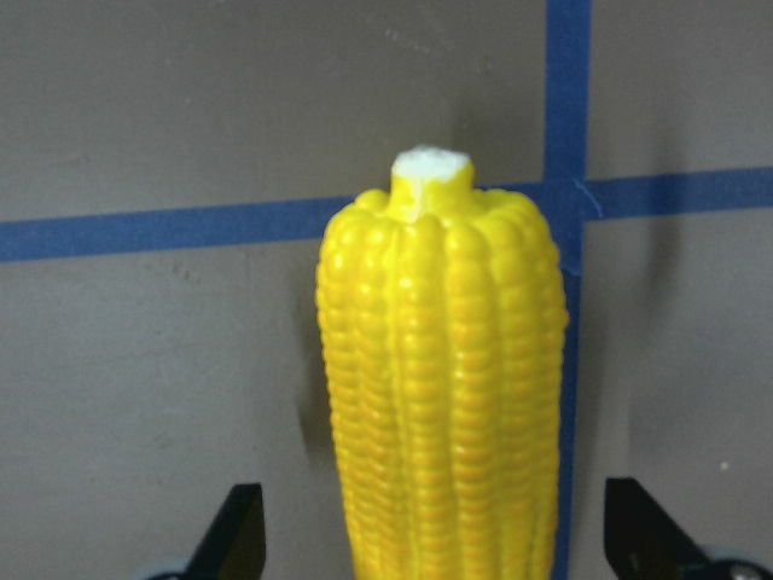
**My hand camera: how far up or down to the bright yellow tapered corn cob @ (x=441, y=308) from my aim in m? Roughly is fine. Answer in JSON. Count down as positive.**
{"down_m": -0.06}

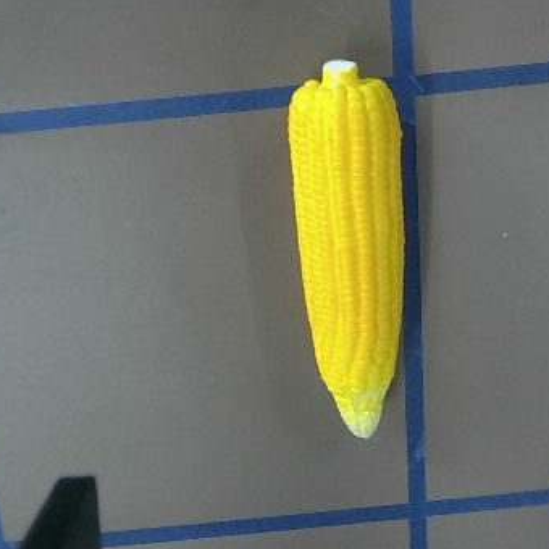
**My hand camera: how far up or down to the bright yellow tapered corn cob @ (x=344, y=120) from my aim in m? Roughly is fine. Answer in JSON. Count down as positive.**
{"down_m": -0.08}

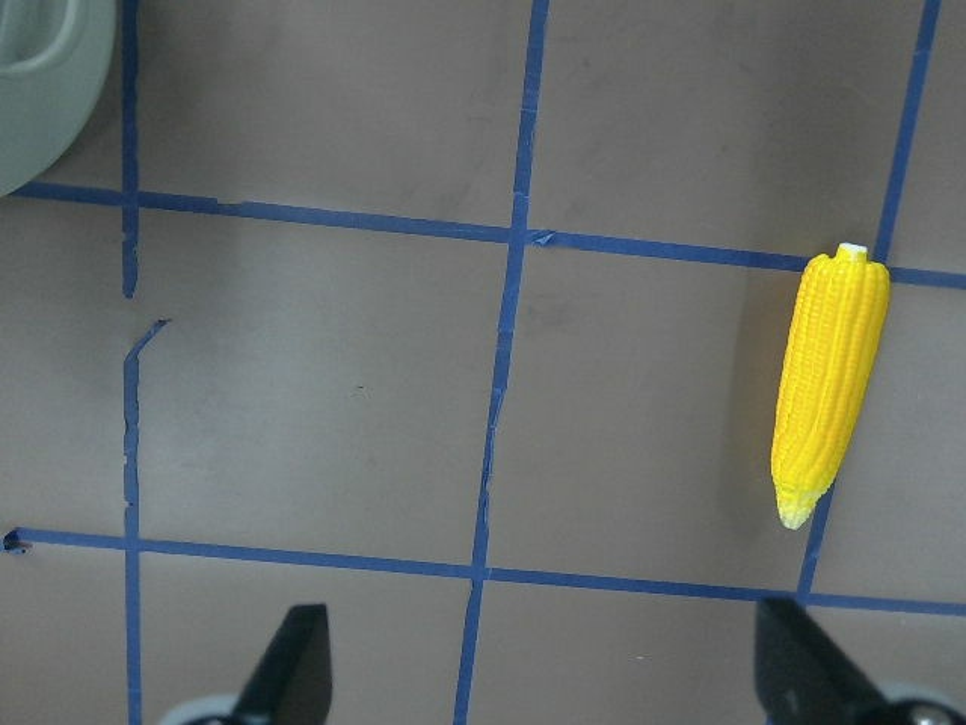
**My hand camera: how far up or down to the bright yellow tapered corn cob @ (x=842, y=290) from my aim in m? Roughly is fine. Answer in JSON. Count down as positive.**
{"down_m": -0.07}

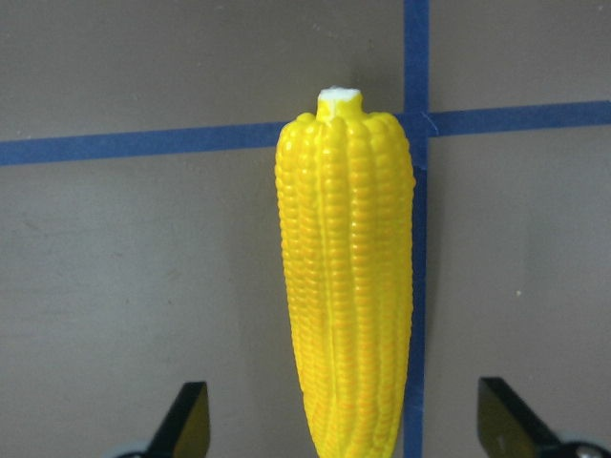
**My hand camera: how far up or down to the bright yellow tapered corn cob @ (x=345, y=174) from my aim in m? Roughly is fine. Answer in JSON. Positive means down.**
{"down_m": -0.08}

